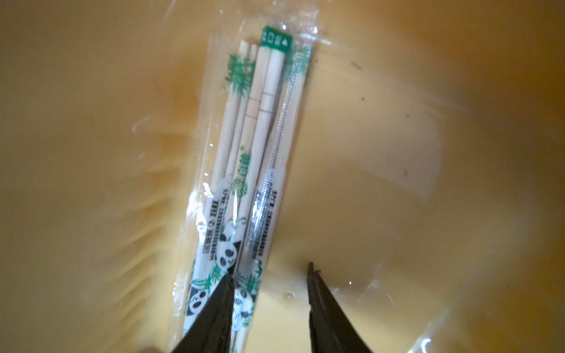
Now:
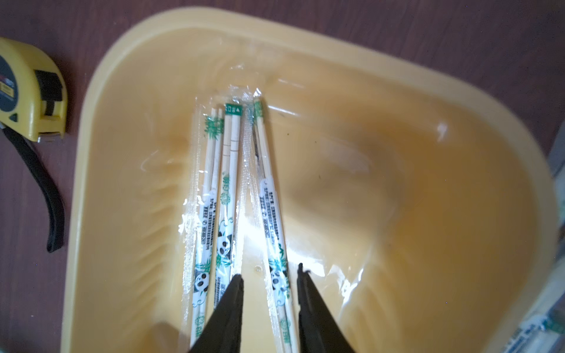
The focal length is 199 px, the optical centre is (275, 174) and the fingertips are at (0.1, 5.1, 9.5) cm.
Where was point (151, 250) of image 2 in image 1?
[138, 260]
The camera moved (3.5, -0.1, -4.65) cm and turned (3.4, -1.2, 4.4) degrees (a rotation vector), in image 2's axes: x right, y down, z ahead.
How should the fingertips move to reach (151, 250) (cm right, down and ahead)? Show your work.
Match in image 1: (138, 260)
Lens distortion: small
Corrected for the turn = (138, 260) rotated by (-3.4, 1.2, -4.4) degrees = (148, 283)
Shift in y = 283 - 250 = 33 px
Pixels from centre = 283 - 174 = 109 px
Depth = (focal length × move down - pixels from centre × move ahead) / shift = (199 × (-0.1) - 109 × (-4.65)) / 33 = (-19.9 - (-506.85)) / 33 = 486.95 / 33 = 14.8 cm
Right of the camera ≈ -9.2 cm
Down from the camera ≈ 5.3 cm
From the fingertips = (right, down, depth) - fingertips = (-9.2, 5.3, 14.8) - (0.1, 5.1, 9.5) = (-9.3, 0.2, 5.3) cm
Between the fingers? no
